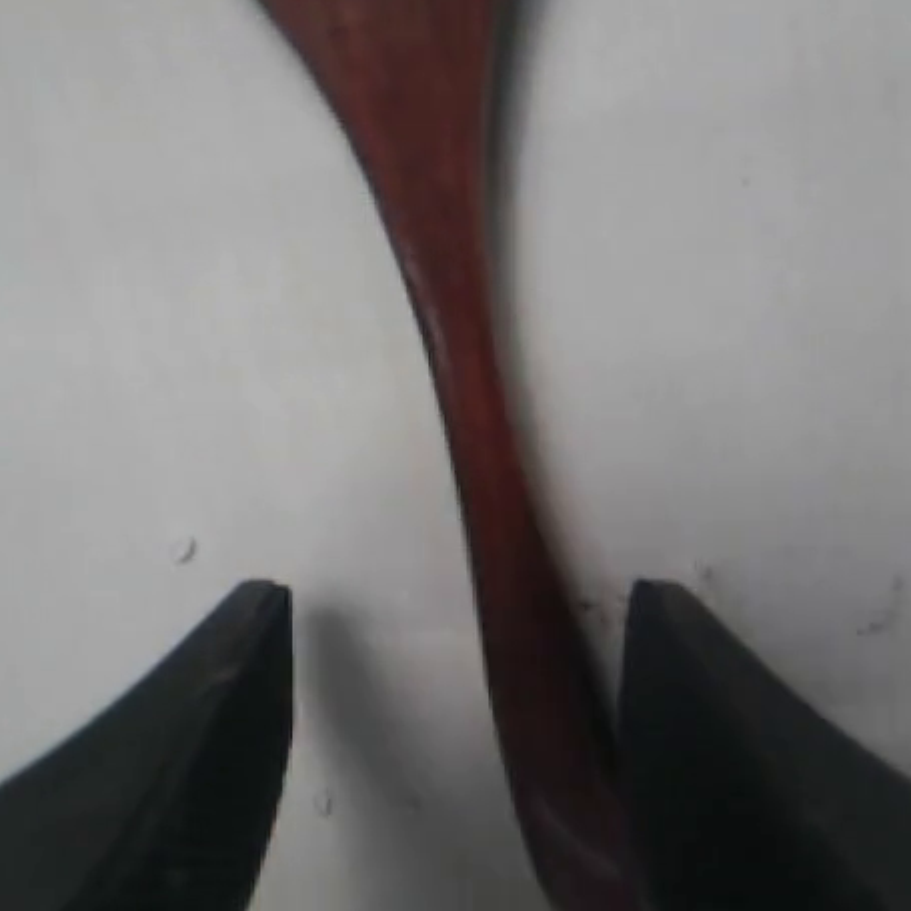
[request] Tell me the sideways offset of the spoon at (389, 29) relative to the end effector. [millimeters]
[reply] left 7
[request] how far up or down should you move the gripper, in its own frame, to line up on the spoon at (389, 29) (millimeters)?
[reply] up 71
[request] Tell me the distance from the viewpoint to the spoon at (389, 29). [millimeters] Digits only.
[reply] 95
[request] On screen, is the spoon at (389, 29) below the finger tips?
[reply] no
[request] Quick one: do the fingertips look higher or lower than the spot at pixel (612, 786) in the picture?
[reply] higher
